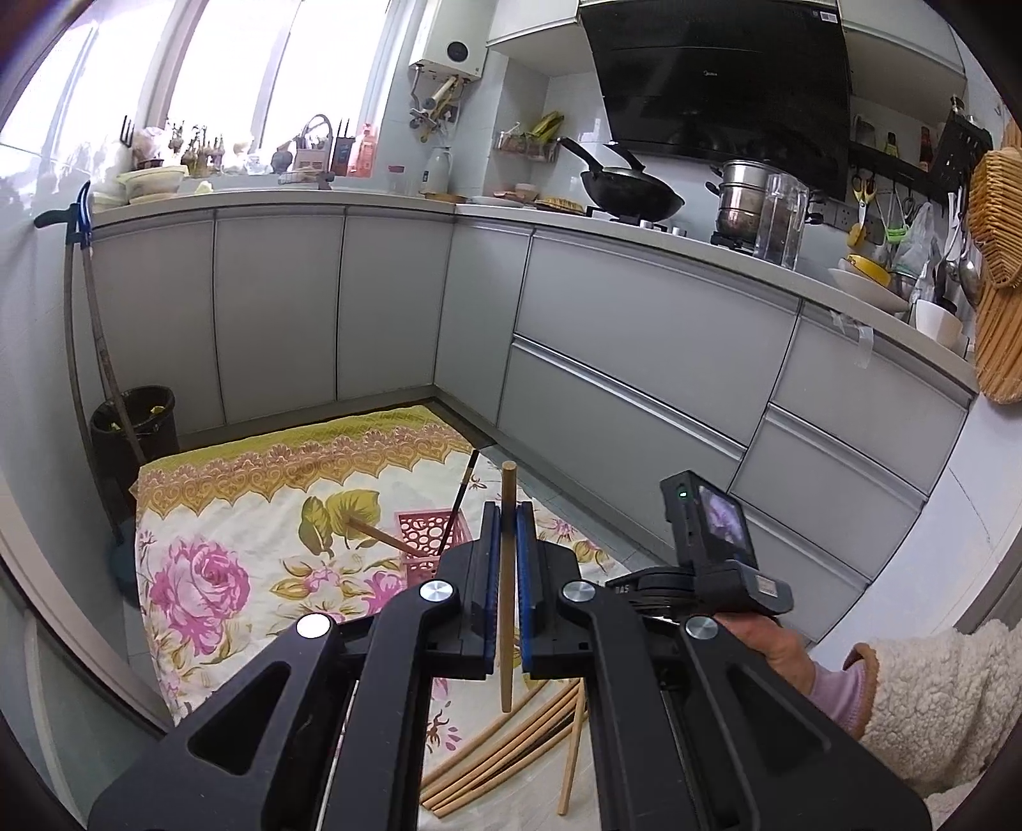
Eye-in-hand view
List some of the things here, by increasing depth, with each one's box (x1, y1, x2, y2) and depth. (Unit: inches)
- clear glass pitcher: [754, 173, 810, 269]; 23.6 in
- black wok: [558, 137, 685, 222]; 37.6 in

